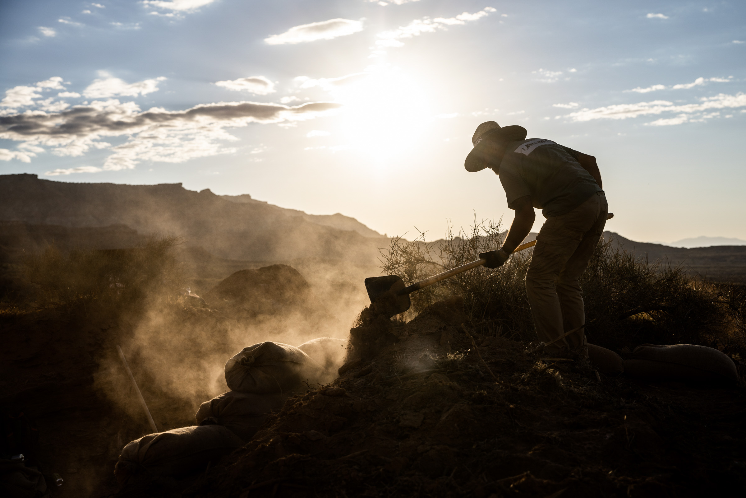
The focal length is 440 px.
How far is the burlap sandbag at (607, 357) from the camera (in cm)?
353.7
